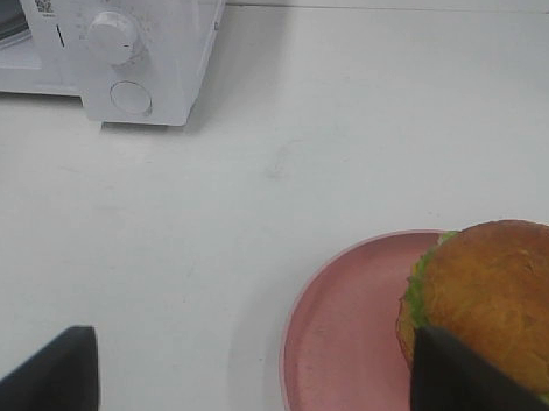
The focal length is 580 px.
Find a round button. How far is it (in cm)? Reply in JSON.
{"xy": [131, 97], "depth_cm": 51.3}
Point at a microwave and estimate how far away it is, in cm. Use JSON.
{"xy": [114, 33], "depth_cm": 44.6}
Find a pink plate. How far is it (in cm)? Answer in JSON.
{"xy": [345, 371], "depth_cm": 37.1}
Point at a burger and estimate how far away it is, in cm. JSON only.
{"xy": [514, 287], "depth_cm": 30.7}
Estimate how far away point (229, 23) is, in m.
0.68
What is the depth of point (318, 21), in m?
0.68
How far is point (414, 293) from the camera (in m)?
0.36
